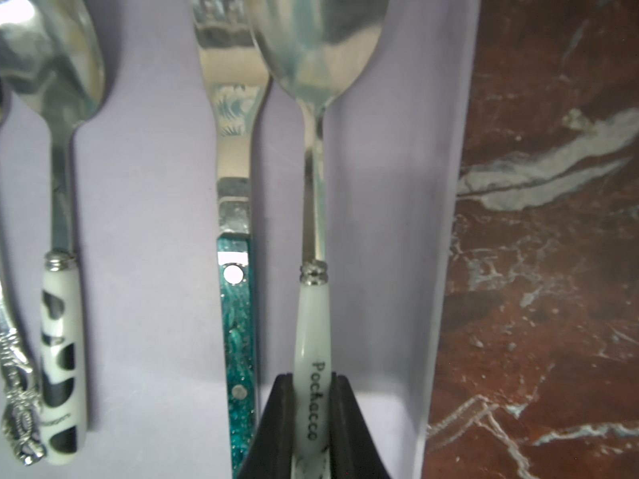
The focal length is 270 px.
The Euclidean distance from the surface at x=83, y=258 to the teal-handled fork at x=234, y=208 measures 7 cm.
The z-distance from the camera to the teal-handled fork at x=234, y=208 is 9 cm.
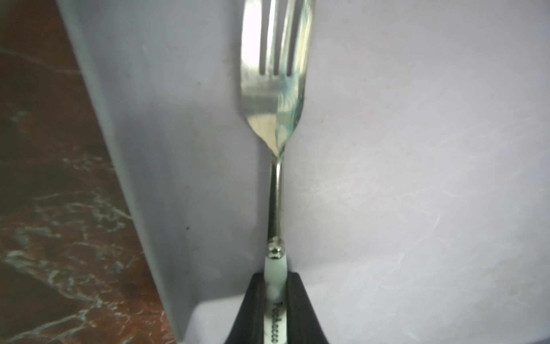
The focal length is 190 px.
The Euclidean distance from the white-handled fork at x=274, y=89 to the mat at x=417, y=149 measures 7 cm.
The z-distance from the camera to the white-handled fork at x=274, y=89 is 7 cm.
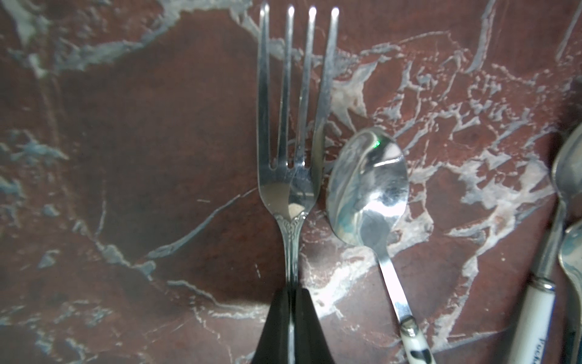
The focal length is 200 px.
The Euclidean distance from the ornate all-silver metal fork at x=292, y=189 to the red marble tabletop at x=126, y=157 measures 7 cm.
The z-distance from the camera to the ornate all-silver metal fork at x=292, y=189 is 8 cm.
